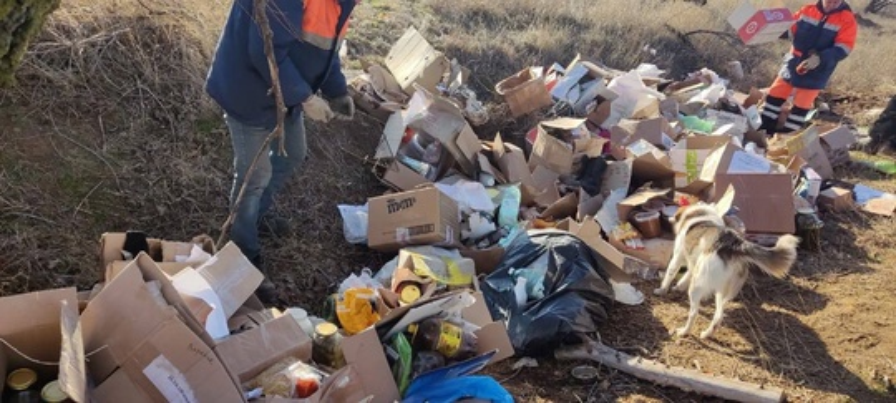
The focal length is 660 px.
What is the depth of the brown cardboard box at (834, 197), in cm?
546.9
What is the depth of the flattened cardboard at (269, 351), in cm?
229.9
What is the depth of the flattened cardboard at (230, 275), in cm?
263.9
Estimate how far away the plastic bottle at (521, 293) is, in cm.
351.5
